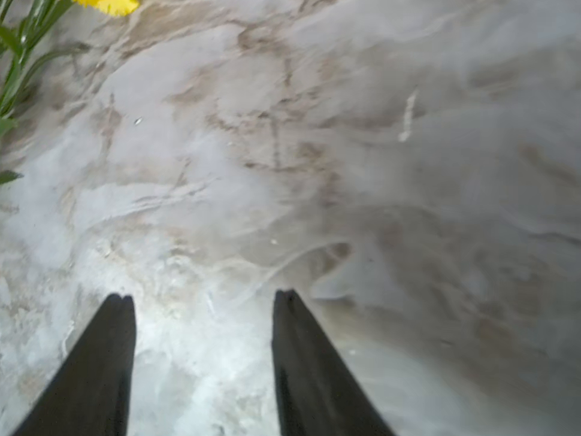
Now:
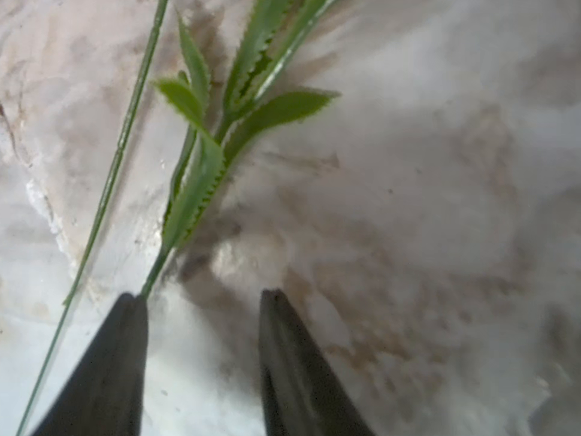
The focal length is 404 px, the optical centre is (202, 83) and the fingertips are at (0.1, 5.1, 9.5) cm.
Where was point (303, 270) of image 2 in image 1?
out of view
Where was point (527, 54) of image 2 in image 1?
[85, 164]
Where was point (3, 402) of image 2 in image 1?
out of view
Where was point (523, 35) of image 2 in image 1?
[84, 155]
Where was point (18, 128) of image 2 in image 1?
out of view
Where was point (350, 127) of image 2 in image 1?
[25, 192]
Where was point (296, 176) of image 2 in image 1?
[3, 215]
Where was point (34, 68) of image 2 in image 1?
out of view
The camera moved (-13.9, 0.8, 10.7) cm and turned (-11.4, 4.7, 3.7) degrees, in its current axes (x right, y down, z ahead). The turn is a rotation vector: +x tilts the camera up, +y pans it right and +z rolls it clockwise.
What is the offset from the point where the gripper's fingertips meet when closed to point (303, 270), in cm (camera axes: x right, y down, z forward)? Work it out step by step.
Match in image 1: out of view, so can't triangulate
Depth by eye ≈ 10.0 cm
Right of the camera ≈ 2.5 cm
Down from the camera ≈ 4.3 cm
From the fingertips = (right, down, depth) - fingertips = (2.5, 4.3, 10.0) - (0.1, 5.1, 9.5) = (2.4, -0.8, 0.5) cm
Between the fingers? maybe
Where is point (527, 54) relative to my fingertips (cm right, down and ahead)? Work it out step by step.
Match in image 1: (85, 164)
Lens distortion: small
With the camera's turn undone = (85, 164) rotated by (11.4, -4.7, -3.7) degrees = (54, 92)
Disparity in x = 54 - 527 = -473 px
Pixels from centre = 54 - 202 = -148 px
Depth = (focal length · move right - pixels from centre · move ahead) / disparity = (404 · (-13.9) - (-148) · 10.7) / (-473) = (-5615.6 - (-1583.6)) / (-473) = -4032 / (-473) = 8.5 cm
Right of the camera = (x - centre x) · depth / focal length = (527 - 202) · 8.5 / 404 = 6.8 cm
Down from the camera = (y - centre y) · depth / focal length = (54 - 83) · 8.5 / 404 = -0.6 cm
From the fingertips = (right, down, depth) - fingertips = (6.8, -0.6, 8.5) - (0.1, 5.1, 9.5) = (6.7, -5.7, -1.0) cm
Between the fingers? no
